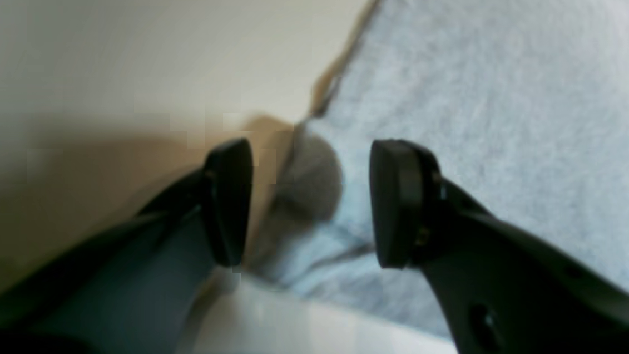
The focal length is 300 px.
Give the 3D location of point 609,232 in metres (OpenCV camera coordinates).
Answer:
(0.195, 0.037, 0.194)

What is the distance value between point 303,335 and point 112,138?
0.418 ft

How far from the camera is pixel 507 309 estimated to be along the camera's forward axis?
0.062m

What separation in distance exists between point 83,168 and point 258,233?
8.4 centimetres

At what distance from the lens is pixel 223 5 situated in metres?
0.173

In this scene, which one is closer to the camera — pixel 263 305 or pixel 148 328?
pixel 148 328

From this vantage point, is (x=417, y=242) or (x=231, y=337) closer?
(x=417, y=242)

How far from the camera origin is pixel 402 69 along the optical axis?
189mm

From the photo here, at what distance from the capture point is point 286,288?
0.142 m

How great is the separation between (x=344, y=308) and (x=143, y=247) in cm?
10.6

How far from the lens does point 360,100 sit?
0.176m

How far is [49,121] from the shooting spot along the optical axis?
0.452ft

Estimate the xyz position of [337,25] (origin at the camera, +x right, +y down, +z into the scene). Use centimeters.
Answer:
(1.5, -9.5, 18.7)

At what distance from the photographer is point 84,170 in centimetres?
13.6

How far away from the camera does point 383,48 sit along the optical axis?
0.190m

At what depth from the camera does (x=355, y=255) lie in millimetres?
153

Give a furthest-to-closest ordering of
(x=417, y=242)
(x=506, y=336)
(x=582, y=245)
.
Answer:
(x=582, y=245) > (x=417, y=242) > (x=506, y=336)

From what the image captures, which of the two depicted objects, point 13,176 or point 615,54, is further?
point 615,54

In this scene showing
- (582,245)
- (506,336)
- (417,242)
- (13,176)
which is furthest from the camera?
(582,245)

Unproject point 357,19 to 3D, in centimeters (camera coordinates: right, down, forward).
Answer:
(2.7, -10.1, 19.2)

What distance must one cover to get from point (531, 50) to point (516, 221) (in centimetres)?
13.5

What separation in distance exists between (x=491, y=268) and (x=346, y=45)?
156 mm

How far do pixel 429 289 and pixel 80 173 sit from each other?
6.95 inches
